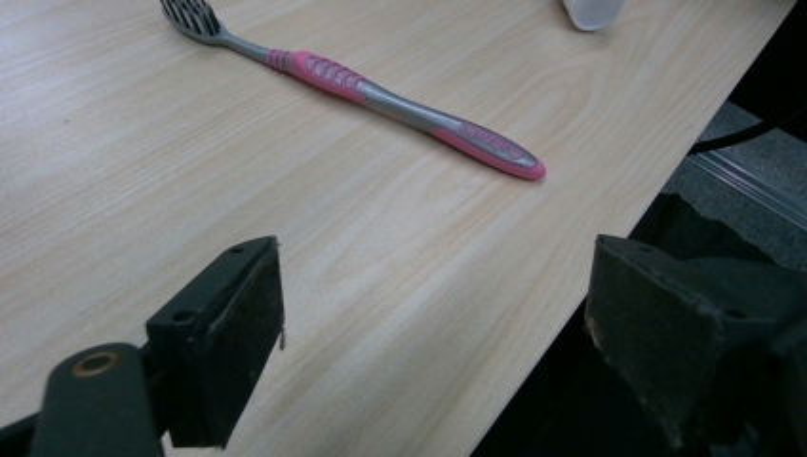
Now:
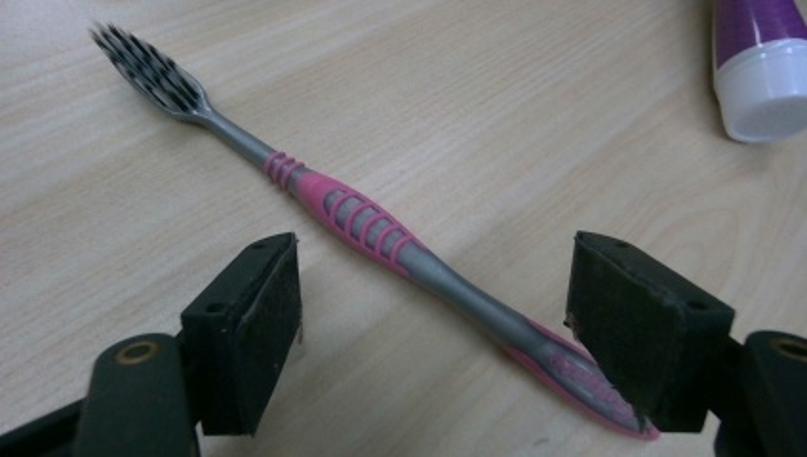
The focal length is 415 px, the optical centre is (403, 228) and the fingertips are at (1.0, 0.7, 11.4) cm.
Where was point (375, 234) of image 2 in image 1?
[340, 77]
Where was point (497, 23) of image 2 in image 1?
out of view
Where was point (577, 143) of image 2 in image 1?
[473, 40]
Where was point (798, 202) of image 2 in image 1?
[633, 61]
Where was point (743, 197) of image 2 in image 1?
[593, 60]
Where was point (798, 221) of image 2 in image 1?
[634, 70]
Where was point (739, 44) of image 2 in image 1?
out of view
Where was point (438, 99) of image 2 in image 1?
[375, 24]
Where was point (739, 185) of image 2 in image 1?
[590, 54]
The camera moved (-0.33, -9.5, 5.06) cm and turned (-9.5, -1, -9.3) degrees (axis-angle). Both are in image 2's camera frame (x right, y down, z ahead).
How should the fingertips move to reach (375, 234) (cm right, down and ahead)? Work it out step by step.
Same point in image 1: (340, 77)
Lens distortion: small
With the camera's turn undone = (340, 77) rotated by (9.5, 1, 9.3) degrees = (376, -15)
Shift in y = -15 − 234 = -249 px
Pixels from centre = -15 − 228 = -243 px
Depth = (focal length × move down − pixels from centre × move ahead) / shift = (415 × (-9.5) − (-243) × 5.06) / (-249) = (-3942.5 − (-1229.58)) / (-249) = -2712.92 / (-249) = 10.9 cm
Right of the camera = (x − centre x) × depth / focal length = (375 − 403) × 10.9 / 415 = -0.7 cm
Down from the camera = (y − centre y) × depth / focal length = (234 − 228) × 10.9 / 415 = 0.2 cm
From the fingertips = (right, down, depth) − fingertips = (-0.7, 0.2, 10.9) − (1.0, 0.7, 11.4) = (-1.7, -0.5, -0.5) cm
Would closing now pinch that exact spot? yes
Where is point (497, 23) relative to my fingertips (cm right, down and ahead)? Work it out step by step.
Same point in image 1: out of view, so can't triangulate
Estimated depth ≈ 15.9 cm
Right of the camera = (x − centre x) × depth / focal length = (497 − 403) × 15.9 / 415 = 3.6 cm
Down from the camera = (y − centre y) × depth / focal length = (23 − 228) × 15.9 / 415 = -7.9 cm
From the fingertips = (right, down, depth) − fingertips = (3.6, -7.9, 15.9) − (1.0, 0.7, 11.4) = (2.6, -8.6, 4.5) cm
Would closing now pinch that exact spot? no
